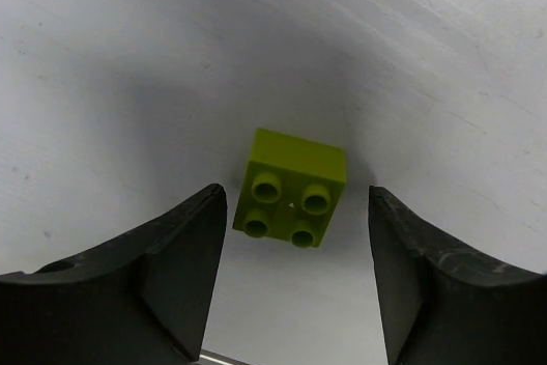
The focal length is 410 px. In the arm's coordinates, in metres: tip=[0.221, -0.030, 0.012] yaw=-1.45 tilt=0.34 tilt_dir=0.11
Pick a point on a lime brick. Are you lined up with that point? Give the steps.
Lime brick: pixel (292, 189)
Going straight down, the gripper lands at: (295, 194)
Gap right in the image ≈ 0.000 m
Gap up in the image ≈ 0.014 m
Image right, in the arm's axes = (cos(yaw), sin(yaw)) = (cos(-1.45), sin(-1.45)) = (0.121, -0.993)
Image up, in the arm's axes = (-sin(yaw), cos(yaw)) = (0.993, 0.121)
Move = gap right × image right + gap up × image up = 0.000 × (0.121, -0.993) + 0.014 × (0.993, 0.121) = (0.014, 0.002) m
New position = tip + move = (0.221, -0.030) + (0.014, 0.002) = (0.235, -0.028) m
Distance to move = √(0.014² + 0.002²) = 0.014 m
Lined up (within 0.02 m)? 0.014 < 0.02, so yes
